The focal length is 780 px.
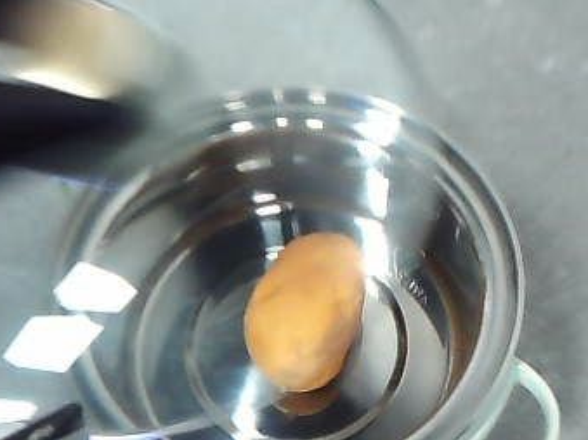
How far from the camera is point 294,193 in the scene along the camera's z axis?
18.81 inches

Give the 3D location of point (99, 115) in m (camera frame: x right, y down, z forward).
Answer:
(-0.061, -0.033, 0.258)

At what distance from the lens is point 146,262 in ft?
1.527

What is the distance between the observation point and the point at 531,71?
0.631 m

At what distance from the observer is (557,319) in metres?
0.514

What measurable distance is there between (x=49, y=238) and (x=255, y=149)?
199 mm

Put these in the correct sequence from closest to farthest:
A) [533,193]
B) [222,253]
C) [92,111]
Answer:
[92,111] → [222,253] → [533,193]

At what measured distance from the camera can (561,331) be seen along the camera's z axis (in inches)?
20.06

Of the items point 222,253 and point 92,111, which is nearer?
point 92,111

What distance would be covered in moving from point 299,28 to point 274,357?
0.349 m

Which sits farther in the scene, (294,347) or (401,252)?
(401,252)

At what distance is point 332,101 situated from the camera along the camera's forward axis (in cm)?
43.4

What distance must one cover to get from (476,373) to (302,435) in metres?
0.128

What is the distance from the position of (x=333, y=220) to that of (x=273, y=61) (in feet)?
0.742

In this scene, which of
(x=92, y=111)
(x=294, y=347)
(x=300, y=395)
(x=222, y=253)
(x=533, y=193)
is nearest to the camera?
(x=92, y=111)

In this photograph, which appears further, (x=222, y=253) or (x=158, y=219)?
(x=222, y=253)

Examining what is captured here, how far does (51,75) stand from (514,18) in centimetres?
50.9

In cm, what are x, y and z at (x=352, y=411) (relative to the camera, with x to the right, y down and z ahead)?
(3.4, 11.3, 45.2)

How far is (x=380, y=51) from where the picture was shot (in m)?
0.656

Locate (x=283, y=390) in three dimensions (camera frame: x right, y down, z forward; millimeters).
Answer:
(-6, 101, 457)

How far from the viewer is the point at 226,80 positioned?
0.650 metres

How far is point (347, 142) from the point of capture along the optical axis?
0.443 m

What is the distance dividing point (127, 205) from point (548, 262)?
11.40 inches
